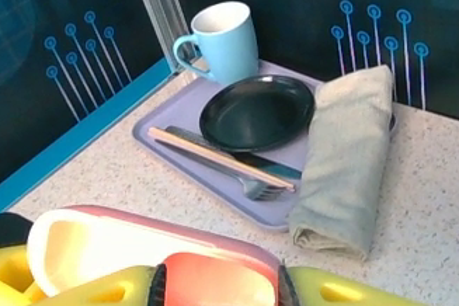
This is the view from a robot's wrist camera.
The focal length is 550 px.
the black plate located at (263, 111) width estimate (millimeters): 146
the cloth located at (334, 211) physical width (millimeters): 87
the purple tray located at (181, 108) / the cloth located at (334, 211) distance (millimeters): 317
